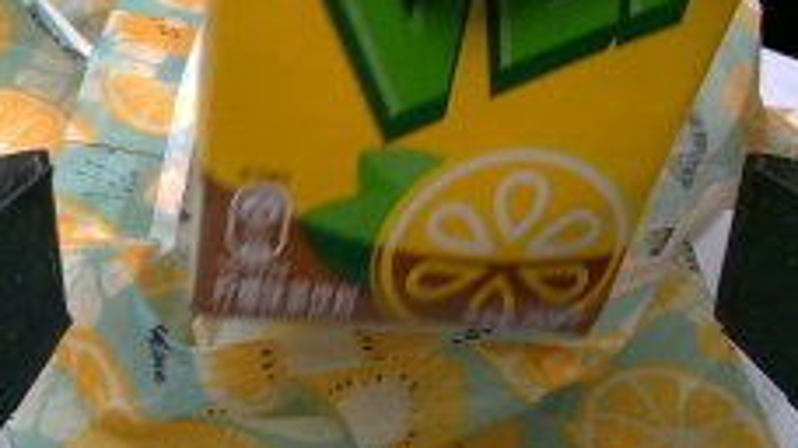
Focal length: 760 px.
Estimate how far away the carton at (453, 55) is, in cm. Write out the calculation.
Real size: about 5.3 cm
Edges: (210, 34), (698, 77)
Size in the image = sqrt((698 - 210)^2 + (77 - 34)^2) = 490 px
Distance = focal length * real size / size in the image = 760 * 5.3 / 490 = 8.2 cm
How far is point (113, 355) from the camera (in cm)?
14.4
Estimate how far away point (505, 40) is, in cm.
8.0
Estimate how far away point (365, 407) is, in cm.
16.9
